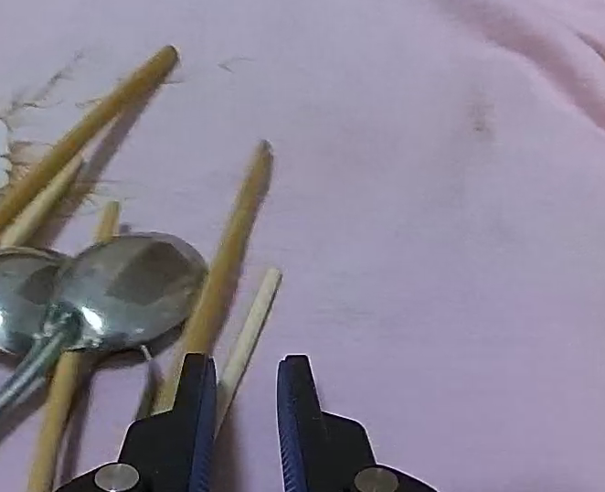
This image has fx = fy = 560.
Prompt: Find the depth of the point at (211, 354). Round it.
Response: approx. 0.14 m

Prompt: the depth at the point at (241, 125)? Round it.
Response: approx. 0.19 m

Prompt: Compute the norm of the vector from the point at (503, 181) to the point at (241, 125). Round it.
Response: approx. 0.09 m

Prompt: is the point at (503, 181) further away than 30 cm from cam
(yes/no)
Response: no

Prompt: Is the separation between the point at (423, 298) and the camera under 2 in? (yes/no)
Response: no

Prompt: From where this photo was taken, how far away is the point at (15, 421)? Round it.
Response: approx. 0.12 m

